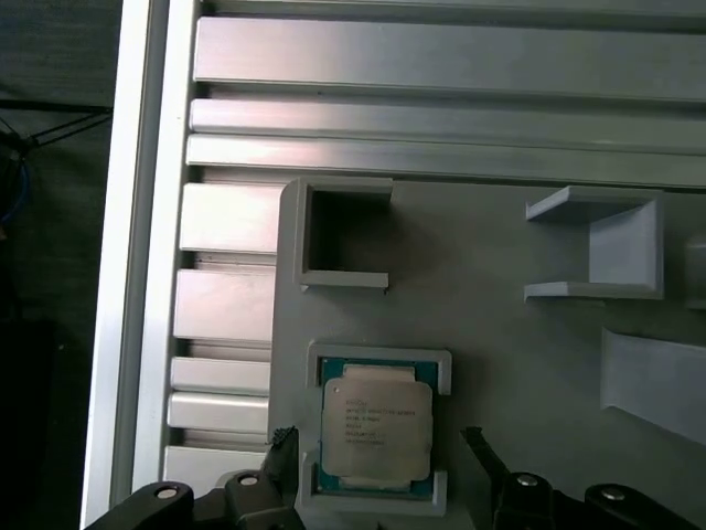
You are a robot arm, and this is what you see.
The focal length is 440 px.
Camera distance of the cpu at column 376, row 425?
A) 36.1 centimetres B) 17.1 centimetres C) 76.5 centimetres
B) 17.1 centimetres

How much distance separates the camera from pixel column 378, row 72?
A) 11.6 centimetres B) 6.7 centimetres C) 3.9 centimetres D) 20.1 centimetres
D) 20.1 centimetres

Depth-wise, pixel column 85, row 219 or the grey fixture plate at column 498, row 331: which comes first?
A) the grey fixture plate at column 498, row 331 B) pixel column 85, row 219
A) the grey fixture plate at column 498, row 331

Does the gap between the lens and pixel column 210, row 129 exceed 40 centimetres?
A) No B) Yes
A) No

